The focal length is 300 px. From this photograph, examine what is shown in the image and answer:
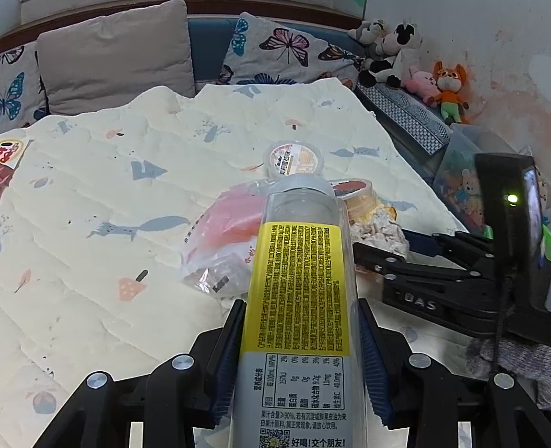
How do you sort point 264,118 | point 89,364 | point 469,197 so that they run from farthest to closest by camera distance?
point 469,197 > point 264,118 > point 89,364

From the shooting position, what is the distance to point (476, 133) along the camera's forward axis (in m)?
0.909

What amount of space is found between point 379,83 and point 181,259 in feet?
4.198

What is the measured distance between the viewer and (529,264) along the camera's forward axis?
0.112 m

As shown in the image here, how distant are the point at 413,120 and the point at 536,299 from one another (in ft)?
3.663

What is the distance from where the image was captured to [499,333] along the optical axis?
0.125 metres

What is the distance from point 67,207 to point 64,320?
13.7cm

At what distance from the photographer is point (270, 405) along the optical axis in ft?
0.255

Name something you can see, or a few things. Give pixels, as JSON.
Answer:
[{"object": "clear plastic bottle", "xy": [299, 338]}]

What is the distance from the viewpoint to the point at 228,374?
3.27 inches

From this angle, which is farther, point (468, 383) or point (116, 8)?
point (116, 8)

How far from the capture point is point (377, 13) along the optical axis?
1.264m

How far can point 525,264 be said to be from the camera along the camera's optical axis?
0.114 m

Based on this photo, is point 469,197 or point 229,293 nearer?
point 229,293

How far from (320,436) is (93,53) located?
1162 millimetres

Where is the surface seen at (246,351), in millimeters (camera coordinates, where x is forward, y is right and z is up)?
(91, -10, -42)

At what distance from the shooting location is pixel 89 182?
0.300 metres

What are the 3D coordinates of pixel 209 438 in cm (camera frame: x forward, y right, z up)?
(15.5, -4.7, -14.1)
